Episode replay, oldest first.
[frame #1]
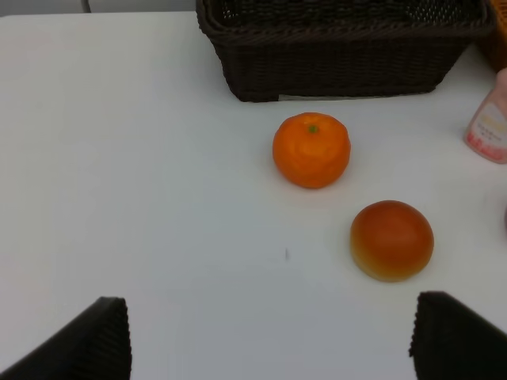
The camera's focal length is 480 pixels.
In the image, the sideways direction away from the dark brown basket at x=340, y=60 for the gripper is left.
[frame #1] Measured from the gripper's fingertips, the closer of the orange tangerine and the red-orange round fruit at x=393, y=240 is the red-orange round fruit.
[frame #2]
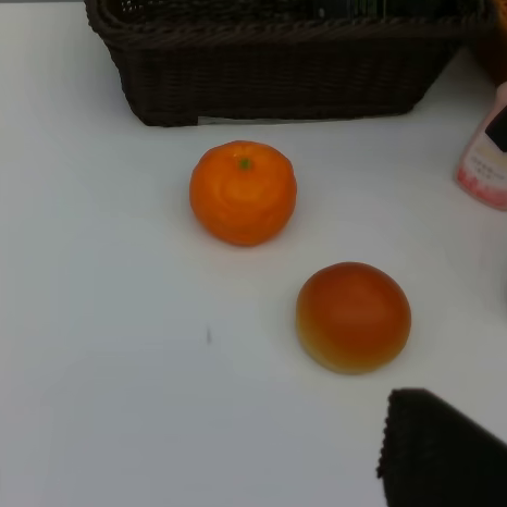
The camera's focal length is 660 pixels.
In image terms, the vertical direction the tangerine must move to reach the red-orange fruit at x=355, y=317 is down.
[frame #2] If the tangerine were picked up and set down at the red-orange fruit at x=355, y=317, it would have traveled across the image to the right.
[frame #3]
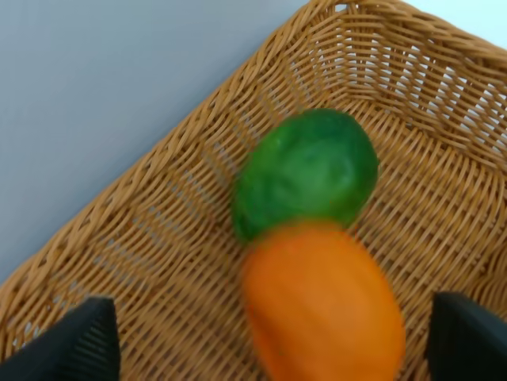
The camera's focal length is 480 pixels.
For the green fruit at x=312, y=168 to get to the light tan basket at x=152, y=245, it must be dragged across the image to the left.
